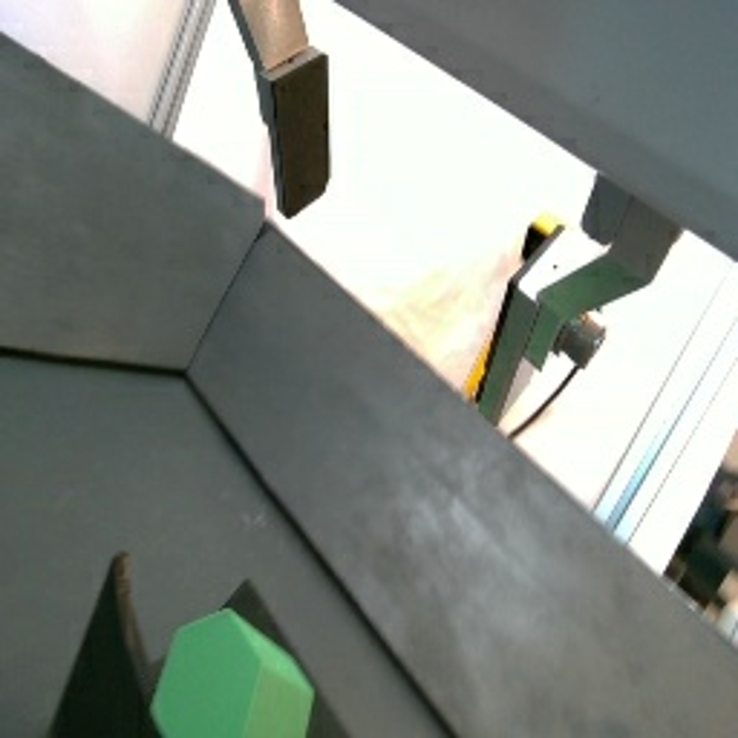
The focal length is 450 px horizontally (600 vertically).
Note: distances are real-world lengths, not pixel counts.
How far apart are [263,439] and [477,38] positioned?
1.348 feet

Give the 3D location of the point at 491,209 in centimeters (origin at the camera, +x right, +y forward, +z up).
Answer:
(16.7, 57.5, 15.6)

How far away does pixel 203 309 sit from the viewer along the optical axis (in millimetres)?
539

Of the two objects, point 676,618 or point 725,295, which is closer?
point 676,618

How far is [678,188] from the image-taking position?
66mm

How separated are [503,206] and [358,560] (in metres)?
0.376

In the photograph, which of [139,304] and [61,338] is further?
[139,304]

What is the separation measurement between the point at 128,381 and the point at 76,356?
1.98 inches

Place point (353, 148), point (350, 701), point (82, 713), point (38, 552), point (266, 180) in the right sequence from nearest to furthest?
point (82, 713) < point (38, 552) < point (350, 701) < point (353, 148) < point (266, 180)

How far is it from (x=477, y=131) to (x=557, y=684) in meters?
0.491

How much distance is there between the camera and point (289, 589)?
1.184 feet

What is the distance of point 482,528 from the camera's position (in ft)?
1.358

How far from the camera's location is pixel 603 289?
0.096 metres

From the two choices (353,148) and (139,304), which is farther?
(353,148)

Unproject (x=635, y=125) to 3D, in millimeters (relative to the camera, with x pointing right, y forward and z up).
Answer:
(41, 67, 28)

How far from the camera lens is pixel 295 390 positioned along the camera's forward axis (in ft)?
1.613

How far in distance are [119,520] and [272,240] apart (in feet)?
1.246

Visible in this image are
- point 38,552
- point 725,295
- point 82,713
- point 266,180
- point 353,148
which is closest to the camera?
point 82,713

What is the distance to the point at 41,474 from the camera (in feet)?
0.990

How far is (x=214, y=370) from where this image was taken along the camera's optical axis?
510mm

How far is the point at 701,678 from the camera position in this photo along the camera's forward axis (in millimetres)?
353

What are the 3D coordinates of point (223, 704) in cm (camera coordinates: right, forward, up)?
(-4.9, 16.0, -8.9)

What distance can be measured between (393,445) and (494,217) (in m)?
0.269
